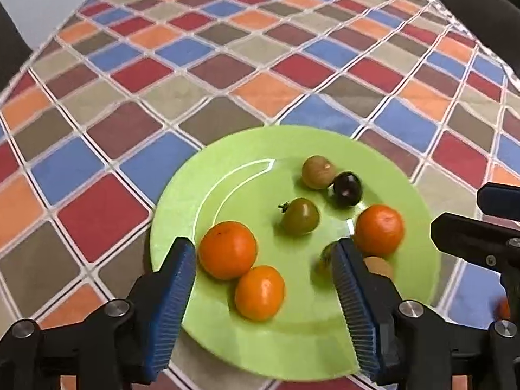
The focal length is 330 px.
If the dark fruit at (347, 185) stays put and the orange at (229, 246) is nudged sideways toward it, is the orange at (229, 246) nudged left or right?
right
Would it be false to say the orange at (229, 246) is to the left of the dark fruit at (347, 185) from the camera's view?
no
